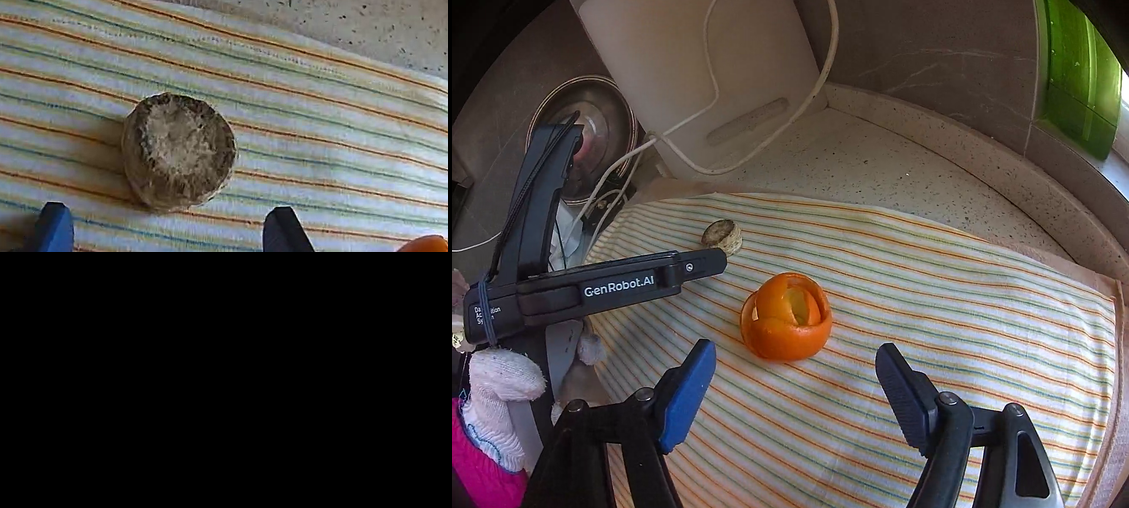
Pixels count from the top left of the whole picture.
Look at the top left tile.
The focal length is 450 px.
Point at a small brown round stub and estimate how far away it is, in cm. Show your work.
Position in the image: (178, 161)
Edges: (169, 91), (189, 207)
Size in pixels = sqrt((189 - 169)**2 + (207 - 91)**2) = 118 px
Real size ~ 3.6 cm
Distance = focal length * real size / size in pixels = 450 * 3.6 / 118 = 13.7 cm
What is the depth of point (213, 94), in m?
0.157
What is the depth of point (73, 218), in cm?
12.7
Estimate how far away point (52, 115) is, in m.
0.139
